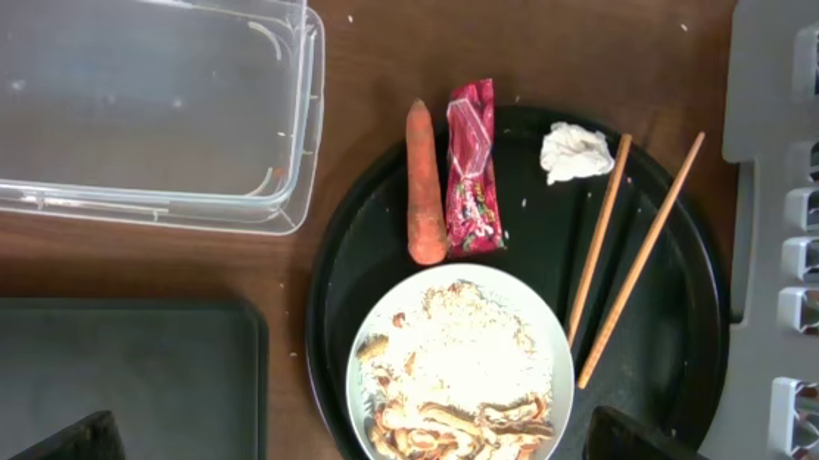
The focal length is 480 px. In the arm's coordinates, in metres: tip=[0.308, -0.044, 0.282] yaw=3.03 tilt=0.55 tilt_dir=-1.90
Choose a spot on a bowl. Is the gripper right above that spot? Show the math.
Bowl: at (505, 289)
Where the gripper would land: (308, 339)
Error right in the image ≈ 0.162 m
Error up in the image ≈ 0.040 m
Image right, in the arm's axes = (cos(yaw), sin(yaw)) = (cos(3.03), sin(3.03)) = (-0.994, 0.111)
Image up, in the arm's axes = (-sin(yaw), cos(yaw)) = (-0.111, -0.994)
Move = error right * image right + error up * image up = 0.162 * (-0.994, 0.111) + 0.040 * (-0.111, -0.994) = (-0.165, -0.022) m
Goal = tip + move = (0.308, -0.044) + (-0.165, -0.022) = (0.143, -0.066) m
Distance to move = sqrt((-0.165)^2 + (-0.022)^2) = 0.166 m
Lined up (within 0.02 m)? 0.166 >= 0.02, so no
